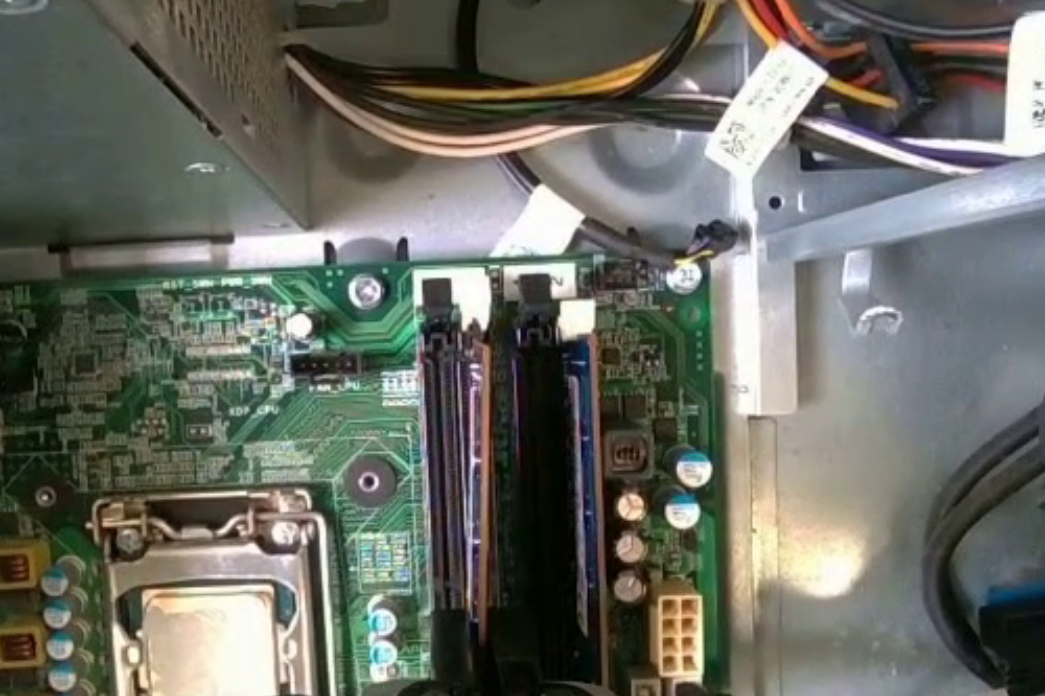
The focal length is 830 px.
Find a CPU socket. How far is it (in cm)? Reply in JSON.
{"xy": [216, 571], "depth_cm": 18.7}
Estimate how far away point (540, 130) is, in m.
0.188
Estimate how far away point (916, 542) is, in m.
0.209
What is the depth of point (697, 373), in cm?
19.0
